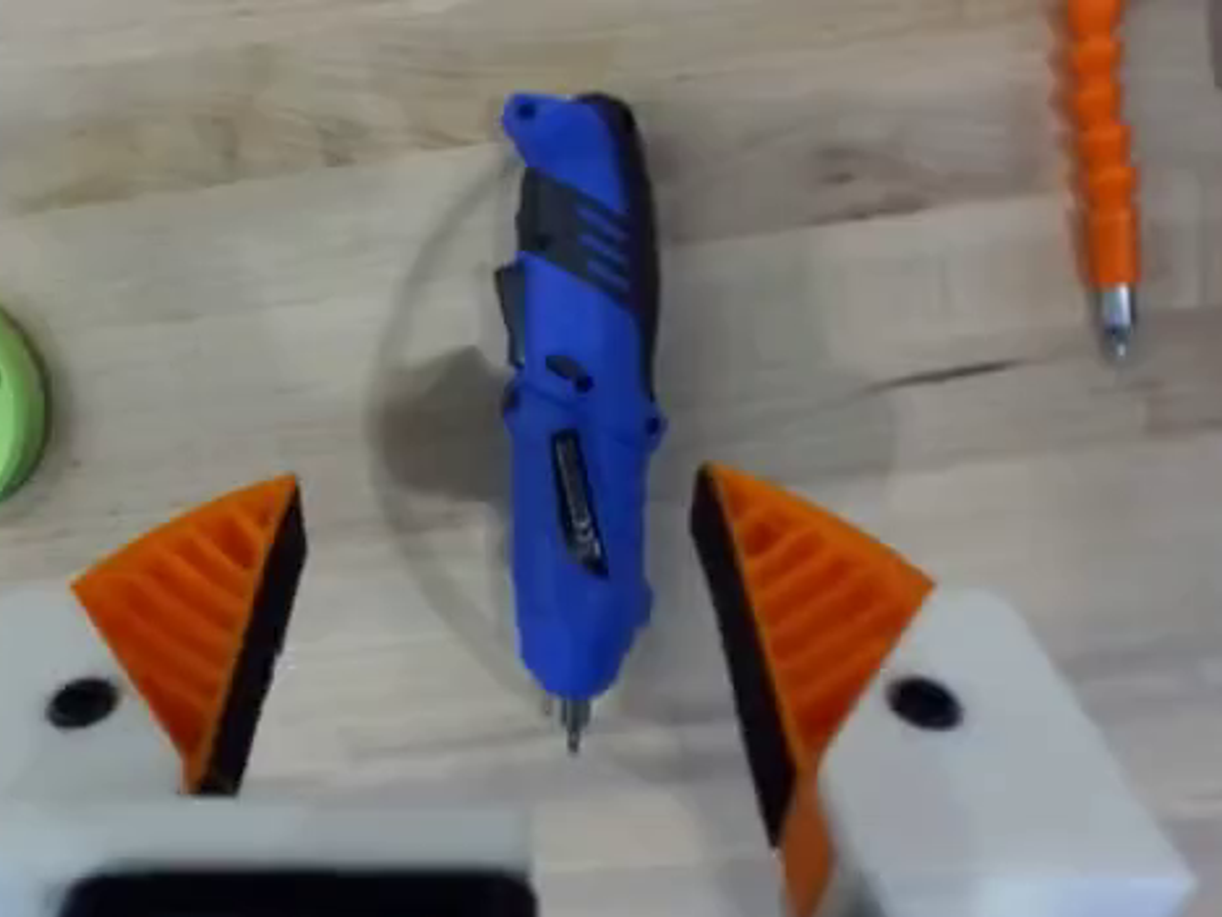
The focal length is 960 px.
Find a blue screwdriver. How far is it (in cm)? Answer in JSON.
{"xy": [580, 275], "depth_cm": 31.3}
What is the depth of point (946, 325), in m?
0.348
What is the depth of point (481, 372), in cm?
35.8
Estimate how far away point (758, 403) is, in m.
0.355
